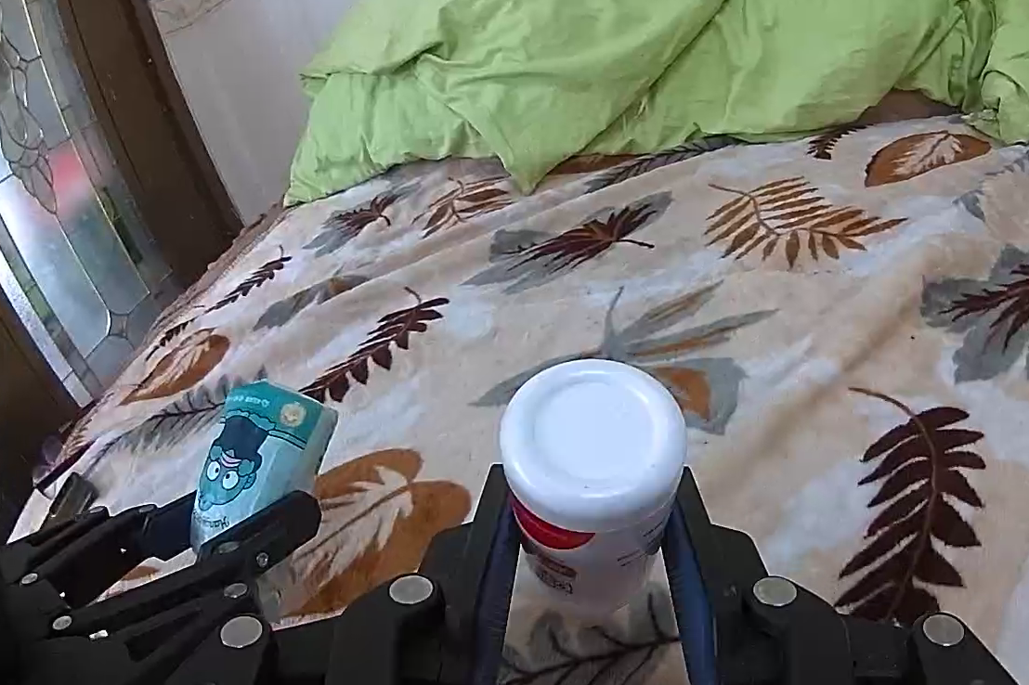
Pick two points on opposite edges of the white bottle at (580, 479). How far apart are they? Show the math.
Physical size ≈ 3.0 cm
Edge pixels: (502, 456), (671, 507)
Size in the image = sqrt((671 - 502)^2 + (507 - 456)^2) = 177 px
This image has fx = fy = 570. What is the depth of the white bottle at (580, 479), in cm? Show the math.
Distance from the camera = focal length * physical size / size in the image = 570 * 3.0 / 177 = 9.7 cm
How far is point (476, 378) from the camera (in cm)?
35.7
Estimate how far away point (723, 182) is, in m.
0.505
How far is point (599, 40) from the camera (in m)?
0.574
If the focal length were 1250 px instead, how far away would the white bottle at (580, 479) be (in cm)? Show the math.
Distance from the camera = focal length * physical size / size in the image = 1250 * 3.0 / 177 = 21.2 cm
